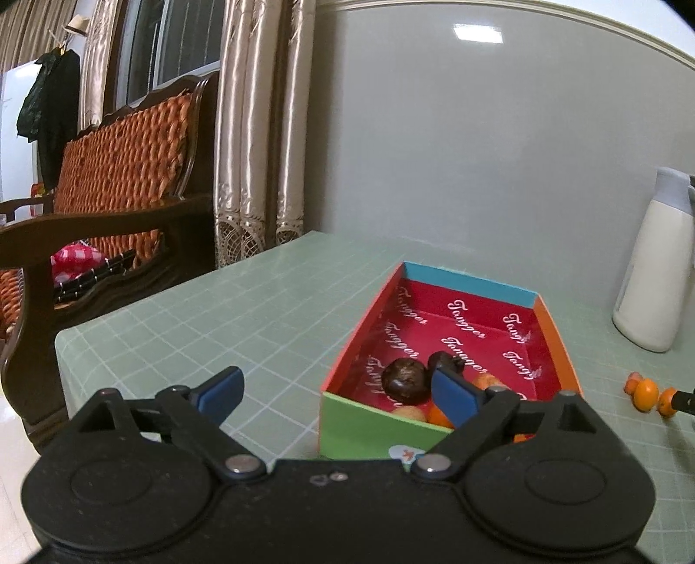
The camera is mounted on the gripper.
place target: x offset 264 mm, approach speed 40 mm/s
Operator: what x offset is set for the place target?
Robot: The place target's x offset is 264 mm.
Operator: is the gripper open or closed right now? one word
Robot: Open
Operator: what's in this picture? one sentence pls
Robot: A black gripper with blue pads is in front of an open, colorful box holding a few round items on a green-covered table, with small orange fruits and a white jug to the right and a wooden bench to the left.
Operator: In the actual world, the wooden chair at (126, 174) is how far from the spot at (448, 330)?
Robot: Around 100.9 centimeters, point to point.
